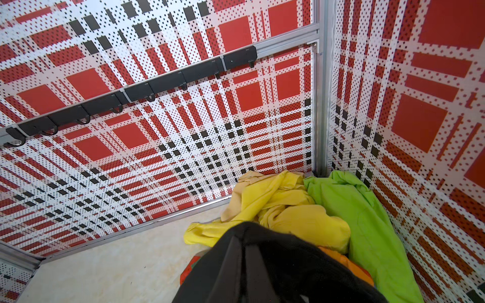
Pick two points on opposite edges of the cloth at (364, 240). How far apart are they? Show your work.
True size ≈ 10.4 cm
Opposite edges: (349, 250), (391, 223)
Apparent size = √((391 - 349)² + (250 - 223)²) = 50 px
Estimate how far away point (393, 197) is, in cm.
35.9
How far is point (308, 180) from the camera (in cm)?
53.4
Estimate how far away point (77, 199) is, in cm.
58.9
